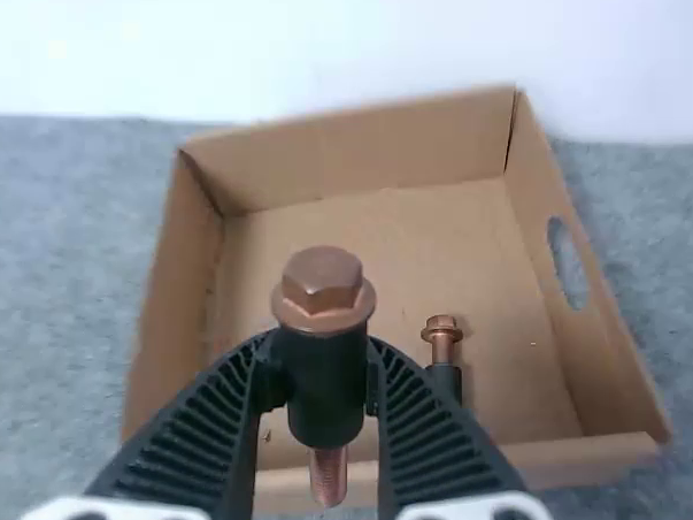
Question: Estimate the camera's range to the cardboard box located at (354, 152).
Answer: 30.1 cm

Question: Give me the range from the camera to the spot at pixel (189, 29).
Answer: 33.8 cm

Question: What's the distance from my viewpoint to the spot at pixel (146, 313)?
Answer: 23.4 cm

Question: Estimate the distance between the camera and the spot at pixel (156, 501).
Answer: 7.8 cm

